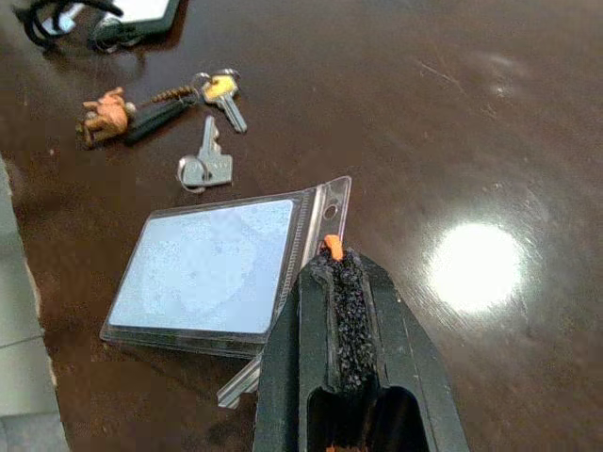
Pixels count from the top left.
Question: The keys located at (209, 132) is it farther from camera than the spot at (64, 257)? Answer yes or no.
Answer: yes

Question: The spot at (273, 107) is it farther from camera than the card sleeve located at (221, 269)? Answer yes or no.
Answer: yes

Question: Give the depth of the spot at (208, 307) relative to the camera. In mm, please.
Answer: I'd say 134 mm.

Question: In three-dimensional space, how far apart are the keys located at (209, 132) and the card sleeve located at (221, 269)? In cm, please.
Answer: Somewhere around 11.8 cm.

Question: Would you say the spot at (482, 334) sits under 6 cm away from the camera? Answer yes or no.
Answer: no

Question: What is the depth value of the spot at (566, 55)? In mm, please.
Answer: Around 196 mm.

